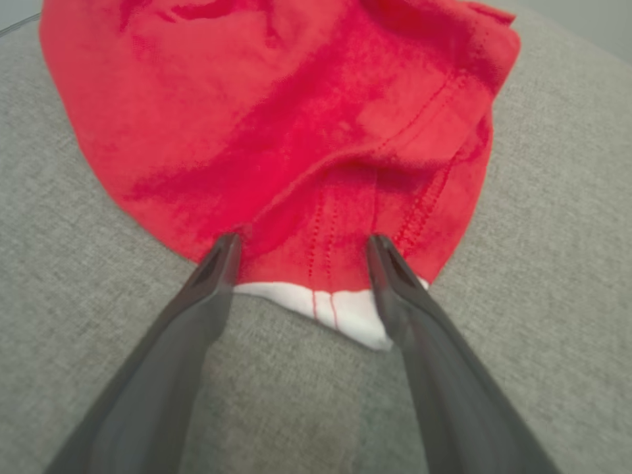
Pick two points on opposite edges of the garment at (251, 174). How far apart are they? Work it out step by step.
Real size ≈ 12.7 cm
Opposite edges: (95, 174), (484, 174)
Apparent size = 484 − 95 = 389 px
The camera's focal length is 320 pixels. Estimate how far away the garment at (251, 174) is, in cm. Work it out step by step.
Depth = focal length × real size ÷ apparent size = 320 × 12.7 ÷ 389 = 10.4 cm
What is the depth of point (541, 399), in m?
0.083
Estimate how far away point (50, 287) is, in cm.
8.6
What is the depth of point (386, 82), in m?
0.113
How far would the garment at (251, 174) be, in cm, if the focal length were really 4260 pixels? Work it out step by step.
Depth = focal length × real size ÷ apparent size = 4260 × 12.7 ÷ 389 = 139.1 cm
